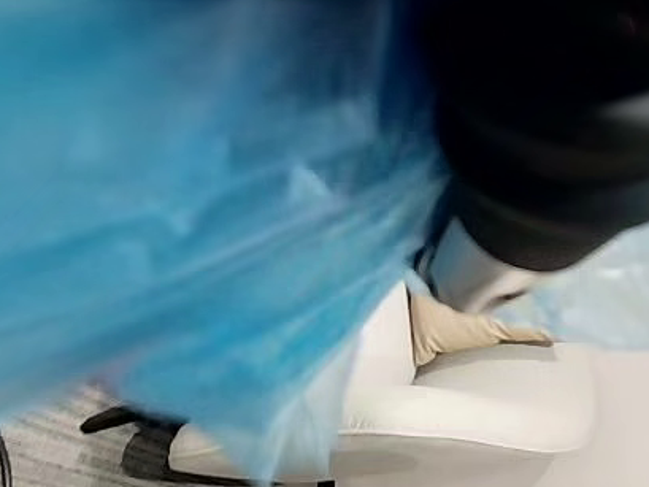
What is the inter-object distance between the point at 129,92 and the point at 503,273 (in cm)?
6.6

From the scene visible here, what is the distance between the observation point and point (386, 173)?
0.087 m

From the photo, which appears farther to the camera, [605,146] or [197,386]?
[197,386]

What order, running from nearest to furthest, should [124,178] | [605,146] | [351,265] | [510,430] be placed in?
[605,146], [124,178], [351,265], [510,430]

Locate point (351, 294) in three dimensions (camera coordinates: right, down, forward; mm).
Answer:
(6, 11, 104)

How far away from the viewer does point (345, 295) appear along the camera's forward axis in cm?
10.3

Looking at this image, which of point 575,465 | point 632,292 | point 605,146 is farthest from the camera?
point 575,465

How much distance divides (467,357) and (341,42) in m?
0.938

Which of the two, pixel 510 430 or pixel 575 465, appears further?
pixel 575 465

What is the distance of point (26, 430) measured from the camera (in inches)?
32.30

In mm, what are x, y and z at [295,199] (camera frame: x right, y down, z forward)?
(-4, -7, 81)

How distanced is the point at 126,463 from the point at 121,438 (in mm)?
46

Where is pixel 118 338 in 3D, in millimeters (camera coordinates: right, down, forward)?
(-34, 16, 84)

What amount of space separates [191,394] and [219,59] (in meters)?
0.065

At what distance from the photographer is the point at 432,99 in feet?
0.249

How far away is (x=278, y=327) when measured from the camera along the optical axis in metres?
0.093

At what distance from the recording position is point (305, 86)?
0.233ft

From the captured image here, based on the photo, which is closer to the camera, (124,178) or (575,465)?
(124,178)

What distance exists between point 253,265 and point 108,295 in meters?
0.022

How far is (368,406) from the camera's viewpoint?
0.619m

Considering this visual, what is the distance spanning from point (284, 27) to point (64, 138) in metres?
0.032

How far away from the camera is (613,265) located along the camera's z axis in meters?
0.119

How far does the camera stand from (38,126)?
0.214 feet
